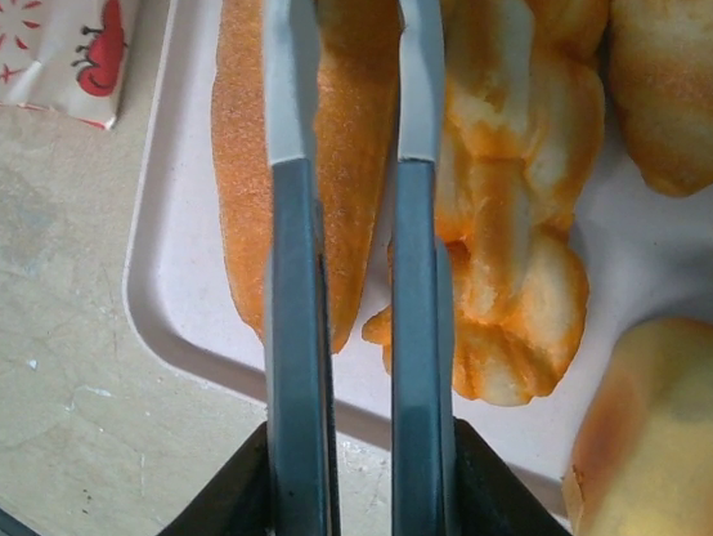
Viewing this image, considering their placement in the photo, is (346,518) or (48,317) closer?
(346,518)

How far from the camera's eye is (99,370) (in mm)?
242

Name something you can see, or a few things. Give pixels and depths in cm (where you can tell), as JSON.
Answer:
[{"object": "loaf", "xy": [243, 161]}, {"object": "round bun", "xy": [681, 464], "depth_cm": 13.4}, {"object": "braided stick", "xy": [518, 226], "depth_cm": 16.1}]

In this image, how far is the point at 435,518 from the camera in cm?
7.4

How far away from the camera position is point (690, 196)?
16.9cm

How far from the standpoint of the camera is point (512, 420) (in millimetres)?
194

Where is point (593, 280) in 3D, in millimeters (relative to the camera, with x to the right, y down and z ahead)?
(85, 4, 180)

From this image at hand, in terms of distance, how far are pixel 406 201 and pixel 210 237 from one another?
148mm

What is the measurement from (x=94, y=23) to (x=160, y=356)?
144 mm

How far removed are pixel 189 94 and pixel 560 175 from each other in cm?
14.8

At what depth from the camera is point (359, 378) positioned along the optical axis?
0.207m

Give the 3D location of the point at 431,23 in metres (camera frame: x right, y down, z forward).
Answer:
(0.014, -0.044, 0.090)

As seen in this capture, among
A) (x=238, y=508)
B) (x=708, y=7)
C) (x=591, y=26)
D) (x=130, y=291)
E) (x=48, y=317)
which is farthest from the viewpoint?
(x=48, y=317)

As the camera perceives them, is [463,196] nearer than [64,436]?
Yes

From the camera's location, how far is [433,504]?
0.245ft

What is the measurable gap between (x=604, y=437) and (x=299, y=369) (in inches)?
5.10

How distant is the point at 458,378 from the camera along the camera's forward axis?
6.85 inches

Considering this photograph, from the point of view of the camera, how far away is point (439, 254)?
0.083 metres
